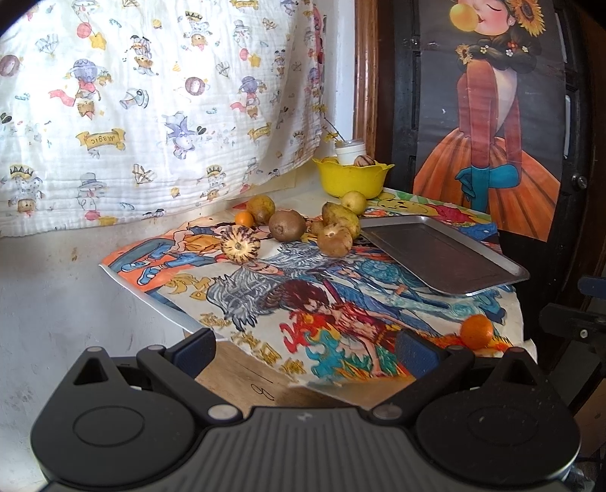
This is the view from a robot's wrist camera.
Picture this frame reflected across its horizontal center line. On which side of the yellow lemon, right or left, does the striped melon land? Left.
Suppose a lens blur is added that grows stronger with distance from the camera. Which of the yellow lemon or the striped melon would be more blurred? The yellow lemon.
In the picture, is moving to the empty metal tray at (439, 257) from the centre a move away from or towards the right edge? Towards.
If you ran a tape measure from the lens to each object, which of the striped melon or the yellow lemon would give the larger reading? The yellow lemon.
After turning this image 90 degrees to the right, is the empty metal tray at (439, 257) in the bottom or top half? Bottom.
